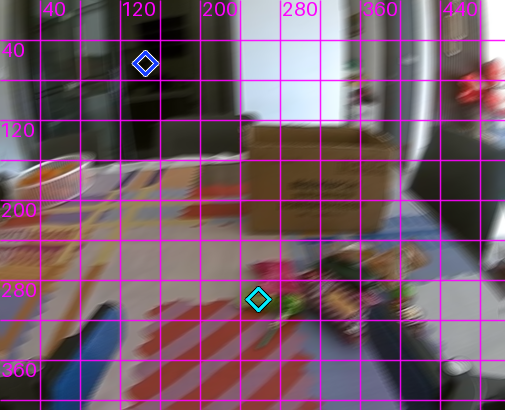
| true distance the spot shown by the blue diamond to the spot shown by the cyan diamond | 3.838 meters |
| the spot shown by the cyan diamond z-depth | 0.322 meters |
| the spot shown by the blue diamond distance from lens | 3.308 meters |
